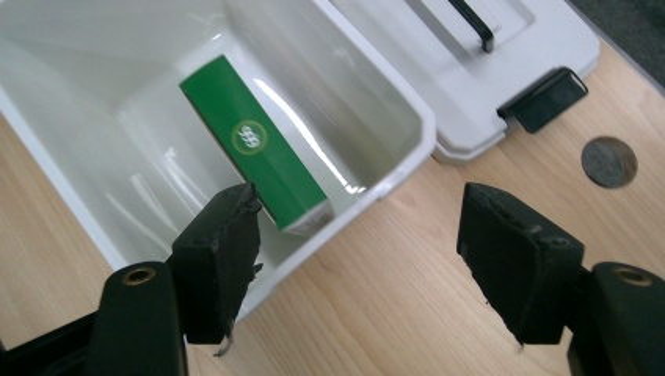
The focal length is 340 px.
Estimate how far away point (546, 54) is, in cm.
29.6
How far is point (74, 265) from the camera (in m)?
0.294
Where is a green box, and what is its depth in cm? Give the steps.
Position in the image: (267, 160)
Opposite edges: (200, 68), (314, 229)
Apparent size = √((314 - 200)² + (229 - 68)²) = 197 px
True size ≈ 9.8 cm
Depth = focal length × true size / apparent size = 340 × 9.8 / 197 = 16.9 cm
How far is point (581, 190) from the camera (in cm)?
30.0
